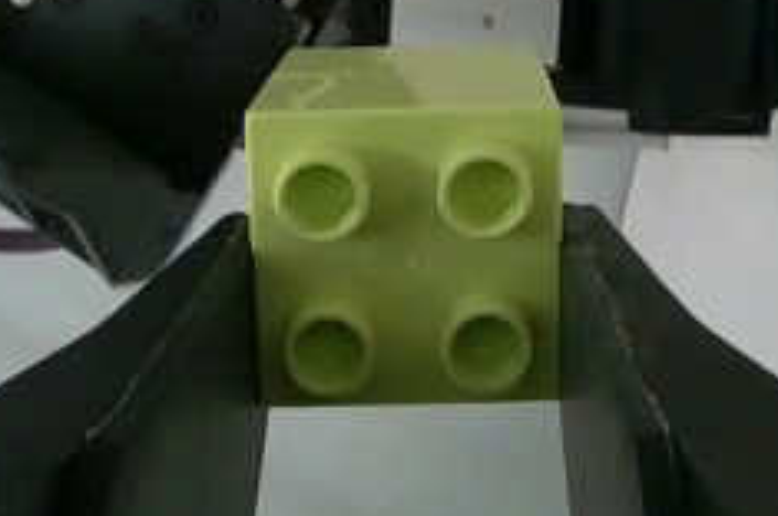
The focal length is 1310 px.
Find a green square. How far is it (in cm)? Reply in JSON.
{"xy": [402, 163], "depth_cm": 13.3}
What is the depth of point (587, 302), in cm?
11.2
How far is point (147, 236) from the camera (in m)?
0.219
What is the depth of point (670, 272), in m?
0.891
